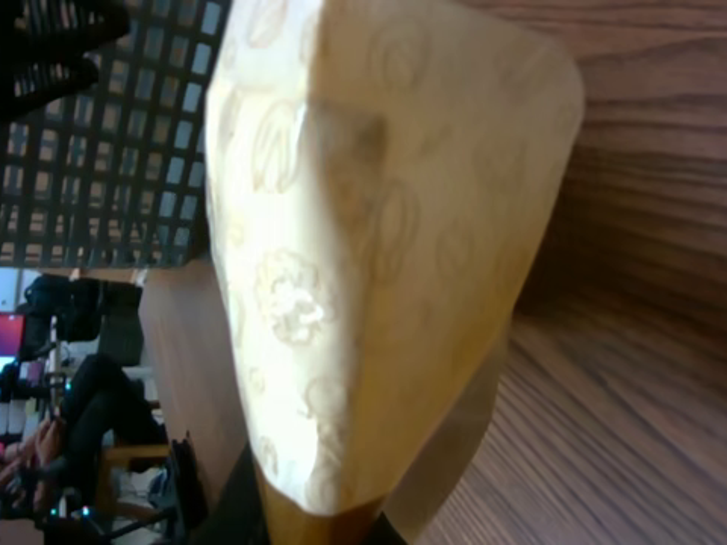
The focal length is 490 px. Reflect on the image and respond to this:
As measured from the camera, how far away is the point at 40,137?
1.325 feet

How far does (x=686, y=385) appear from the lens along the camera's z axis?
0.17 metres

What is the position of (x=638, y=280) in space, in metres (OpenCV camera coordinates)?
(0.098, 0.003, 0.187)

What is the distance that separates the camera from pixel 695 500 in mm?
164

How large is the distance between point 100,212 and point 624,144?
45.2 cm

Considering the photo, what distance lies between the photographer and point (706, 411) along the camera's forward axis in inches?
6.52

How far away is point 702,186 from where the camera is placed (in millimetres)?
175

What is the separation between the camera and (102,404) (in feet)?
5.81

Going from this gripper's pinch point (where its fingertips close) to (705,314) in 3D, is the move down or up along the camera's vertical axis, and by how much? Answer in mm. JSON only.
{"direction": "up", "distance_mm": 21}

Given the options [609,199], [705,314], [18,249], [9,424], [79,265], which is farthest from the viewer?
[9,424]

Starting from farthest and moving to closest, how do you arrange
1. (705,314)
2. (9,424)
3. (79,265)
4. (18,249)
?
1. (9,424)
2. (79,265)
3. (18,249)
4. (705,314)

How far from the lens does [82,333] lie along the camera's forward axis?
9.597ft

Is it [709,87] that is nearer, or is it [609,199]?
[709,87]

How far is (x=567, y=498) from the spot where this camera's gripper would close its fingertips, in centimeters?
14.3

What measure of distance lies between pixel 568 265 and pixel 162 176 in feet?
1.33

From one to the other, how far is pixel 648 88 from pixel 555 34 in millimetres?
56

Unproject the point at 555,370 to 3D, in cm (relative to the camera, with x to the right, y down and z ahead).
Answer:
(7.6, 3.9, 20.7)

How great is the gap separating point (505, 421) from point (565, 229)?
86 mm

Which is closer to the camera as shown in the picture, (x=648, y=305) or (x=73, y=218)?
(x=648, y=305)

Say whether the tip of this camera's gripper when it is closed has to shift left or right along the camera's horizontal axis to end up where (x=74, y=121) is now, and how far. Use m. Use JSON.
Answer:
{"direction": "left", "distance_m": 0.248}

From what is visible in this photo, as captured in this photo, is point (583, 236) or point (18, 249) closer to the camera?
point (583, 236)

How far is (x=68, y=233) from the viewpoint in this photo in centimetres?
46.1

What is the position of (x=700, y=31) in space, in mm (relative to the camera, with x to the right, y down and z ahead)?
(116, -84, 183)

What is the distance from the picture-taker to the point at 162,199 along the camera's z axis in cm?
49.1

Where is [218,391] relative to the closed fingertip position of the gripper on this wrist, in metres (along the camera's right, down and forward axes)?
(-0.138, 0.087, 0.395)

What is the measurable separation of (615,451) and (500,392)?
5.1 cm

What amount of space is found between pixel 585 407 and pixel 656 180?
8.7cm
